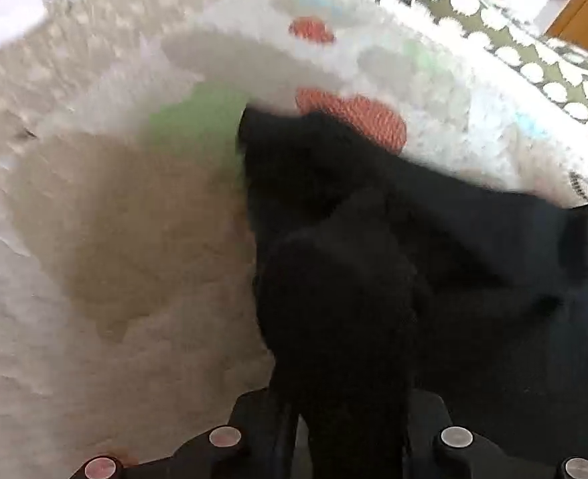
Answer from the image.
From the look of it, the surface at x=421, y=45 is 43.7 cm from the camera.
Measured point to point, the surface at x=483, y=120 and the surface at x=421, y=45 are 13.1 cm apart.
Comparing the surface at x=442, y=472 and the surface at x=417, y=70, the smaller distance from the camera belongs to the surface at x=442, y=472.
The straight-line distance between the surface at x=417, y=70 and the surface at x=148, y=353 is 36.6 cm.
In this image, the depth of the surface at x=143, y=121 is roughly 22.7 cm.
